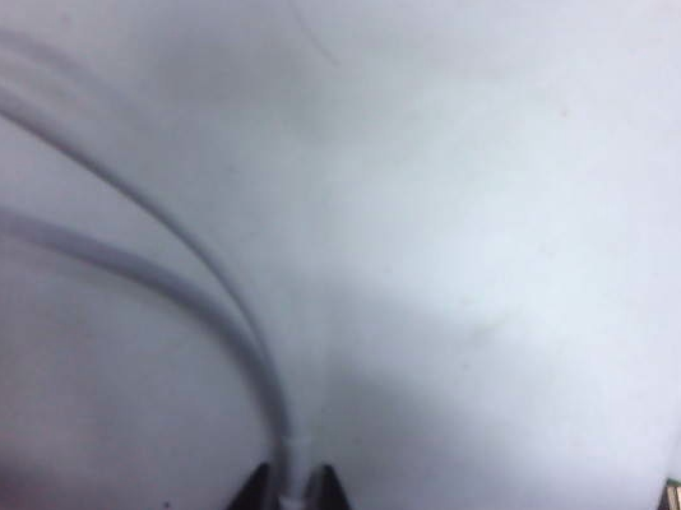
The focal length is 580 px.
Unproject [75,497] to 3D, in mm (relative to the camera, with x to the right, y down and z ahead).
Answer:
(-51, 47, 114)

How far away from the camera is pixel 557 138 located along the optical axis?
0.319 ft

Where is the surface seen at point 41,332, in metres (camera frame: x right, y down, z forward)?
(-0.058, 0.015, 0.114)

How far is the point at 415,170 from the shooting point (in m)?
0.101

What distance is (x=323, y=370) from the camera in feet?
0.342

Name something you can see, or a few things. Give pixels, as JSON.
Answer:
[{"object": "Type-C charging cable", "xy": [293, 473]}]

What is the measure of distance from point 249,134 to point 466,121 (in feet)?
0.127

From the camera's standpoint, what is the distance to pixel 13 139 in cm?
11.1

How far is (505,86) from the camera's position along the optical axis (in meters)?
0.098

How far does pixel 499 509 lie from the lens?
0.101 meters

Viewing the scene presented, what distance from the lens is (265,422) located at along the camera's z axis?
10.7cm

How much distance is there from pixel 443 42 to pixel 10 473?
0.116 metres

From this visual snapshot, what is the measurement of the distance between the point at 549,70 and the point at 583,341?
0.046 metres

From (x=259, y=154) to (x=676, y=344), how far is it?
7.8cm

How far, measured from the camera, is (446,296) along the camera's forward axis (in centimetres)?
10.1
